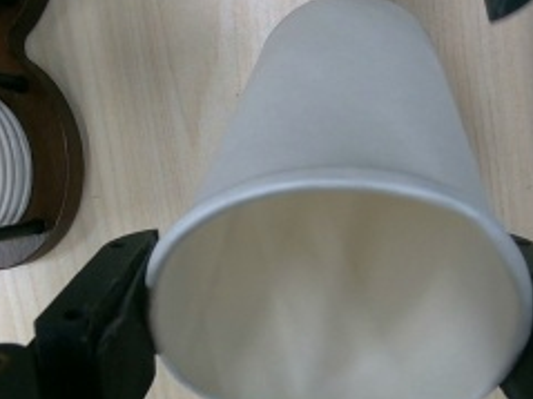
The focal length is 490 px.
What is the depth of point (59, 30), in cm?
22.0
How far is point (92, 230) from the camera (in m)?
0.230
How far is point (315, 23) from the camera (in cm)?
10.4
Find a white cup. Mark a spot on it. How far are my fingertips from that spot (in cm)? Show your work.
Where the fingertips would meet: at (315, 258), depth ≈ 11.4 cm
White cup: at (337, 277), depth ≈ 9.9 cm
Forward = object depth - fingertip depth = 9.9 - 11.4 = -1.5 cm
Right of the fingertips ≈ 0.3 cm
Down from the fingertips ≈ 0.3 cm
Straight-line distance = √(forward² + right² + down²) = √((-1.5)² + 0.3² + 0.3²) = 1.6 cm
